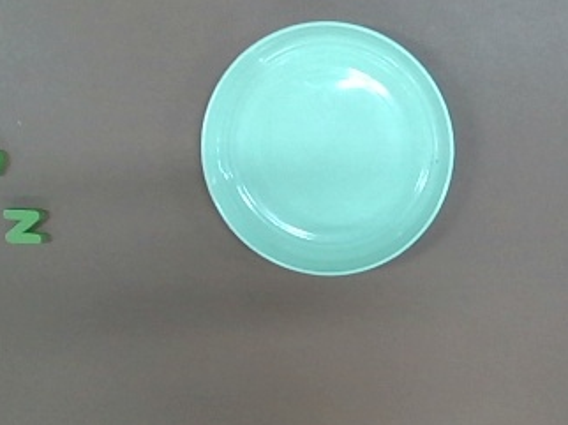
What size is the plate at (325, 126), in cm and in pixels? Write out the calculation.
Physical span ≈ 19.7 cm
Opposite edges: (327, 22), (327, 274)
Span in pixels = 274 − 22 = 252 px
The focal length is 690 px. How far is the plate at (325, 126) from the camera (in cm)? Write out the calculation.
Distance from the camera = focal length × physical span ÷ span in pixels = 690 × 19.7 ÷ 252 = 53.9 cm
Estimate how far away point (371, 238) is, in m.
0.565
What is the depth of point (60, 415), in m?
0.629
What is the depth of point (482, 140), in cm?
55.1
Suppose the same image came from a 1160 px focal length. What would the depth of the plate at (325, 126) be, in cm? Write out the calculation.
Distance from the camera = focal length × physical span ÷ span in pixels = 1160 × 19.7 ÷ 252 = 90.7 cm
